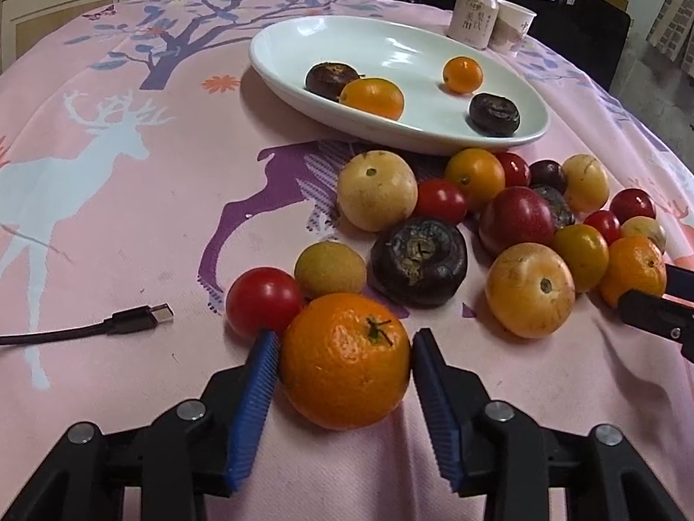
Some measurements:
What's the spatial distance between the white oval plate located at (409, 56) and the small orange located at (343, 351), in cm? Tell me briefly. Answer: Estimated: 35.6 centimeters.
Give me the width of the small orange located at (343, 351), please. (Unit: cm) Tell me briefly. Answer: Approximately 4.0 centimeters.
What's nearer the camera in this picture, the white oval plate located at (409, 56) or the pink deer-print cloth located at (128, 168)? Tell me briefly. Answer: The pink deer-print cloth, by the look of it.
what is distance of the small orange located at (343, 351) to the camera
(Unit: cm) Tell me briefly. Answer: Roughly 10.5 centimeters.
